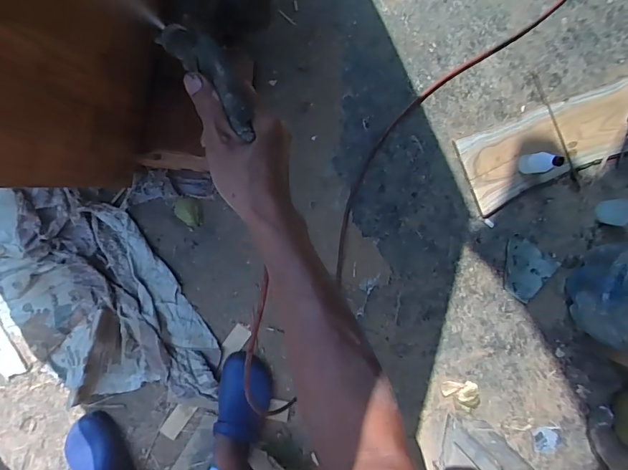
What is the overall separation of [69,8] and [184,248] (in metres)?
0.549

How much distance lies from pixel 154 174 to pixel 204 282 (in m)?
0.270

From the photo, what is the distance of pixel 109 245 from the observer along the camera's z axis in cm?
92.4

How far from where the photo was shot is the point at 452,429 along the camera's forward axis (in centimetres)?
84.6

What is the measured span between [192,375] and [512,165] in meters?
0.866

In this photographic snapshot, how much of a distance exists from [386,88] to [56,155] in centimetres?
62.5

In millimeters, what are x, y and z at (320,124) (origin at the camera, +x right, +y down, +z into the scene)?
(13, -243, 914)

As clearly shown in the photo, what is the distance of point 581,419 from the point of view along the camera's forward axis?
1006 mm

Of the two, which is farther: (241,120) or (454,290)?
(454,290)

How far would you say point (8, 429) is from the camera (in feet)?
3.066

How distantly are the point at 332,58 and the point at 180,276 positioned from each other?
1.942 ft

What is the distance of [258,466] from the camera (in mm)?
981

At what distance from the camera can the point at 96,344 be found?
909 mm

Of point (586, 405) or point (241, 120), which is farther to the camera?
point (586, 405)

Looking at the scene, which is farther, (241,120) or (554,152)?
(554,152)

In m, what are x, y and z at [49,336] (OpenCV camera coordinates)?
(-0.577, 0.222, 0.909)

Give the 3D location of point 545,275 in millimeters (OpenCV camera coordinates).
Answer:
(535, 93, 959)

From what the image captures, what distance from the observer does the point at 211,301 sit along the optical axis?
0.981m

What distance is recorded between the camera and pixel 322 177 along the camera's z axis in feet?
3.030

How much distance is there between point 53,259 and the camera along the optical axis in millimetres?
907

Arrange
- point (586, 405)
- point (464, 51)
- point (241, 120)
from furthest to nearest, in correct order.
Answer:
1. point (586, 405)
2. point (464, 51)
3. point (241, 120)

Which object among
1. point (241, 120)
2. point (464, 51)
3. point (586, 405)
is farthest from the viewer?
point (586, 405)

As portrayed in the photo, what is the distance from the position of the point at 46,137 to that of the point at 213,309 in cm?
56.8
